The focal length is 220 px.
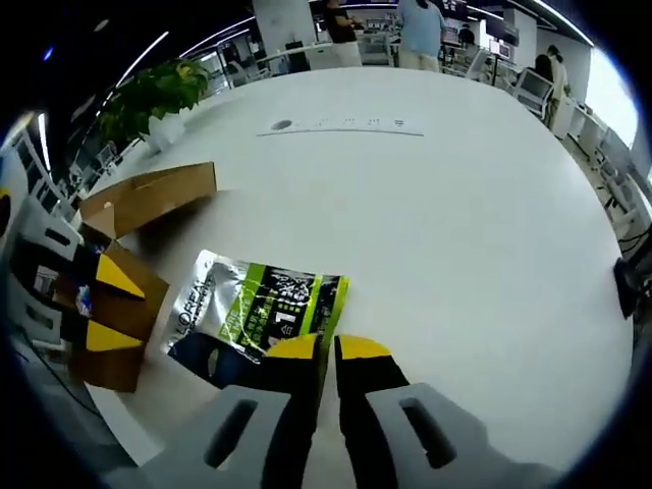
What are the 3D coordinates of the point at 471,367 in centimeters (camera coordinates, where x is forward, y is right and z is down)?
(11.2, 10.7, 9.4)

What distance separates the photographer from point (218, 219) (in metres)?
0.238

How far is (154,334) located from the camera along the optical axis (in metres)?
0.162

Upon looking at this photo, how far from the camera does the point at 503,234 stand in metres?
0.165

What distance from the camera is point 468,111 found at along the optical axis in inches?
12.76

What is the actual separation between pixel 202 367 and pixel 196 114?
934 millimetres

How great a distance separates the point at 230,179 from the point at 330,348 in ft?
0.855

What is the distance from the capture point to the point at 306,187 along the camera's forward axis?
0.241 metres

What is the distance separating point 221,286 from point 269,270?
0.052 meters

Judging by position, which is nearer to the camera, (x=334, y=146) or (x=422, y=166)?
(x=422, y=166)

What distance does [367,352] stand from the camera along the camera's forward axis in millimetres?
82

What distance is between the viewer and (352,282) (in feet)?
0.553

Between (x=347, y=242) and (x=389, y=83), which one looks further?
(x=389, y=83)

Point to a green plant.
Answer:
[152,97]

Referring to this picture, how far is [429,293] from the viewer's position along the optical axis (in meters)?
0.152

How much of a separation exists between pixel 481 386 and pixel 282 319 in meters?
0.167

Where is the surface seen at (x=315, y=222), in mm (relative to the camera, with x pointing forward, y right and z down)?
(209, -12, -18)

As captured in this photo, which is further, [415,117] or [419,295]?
[415,117]
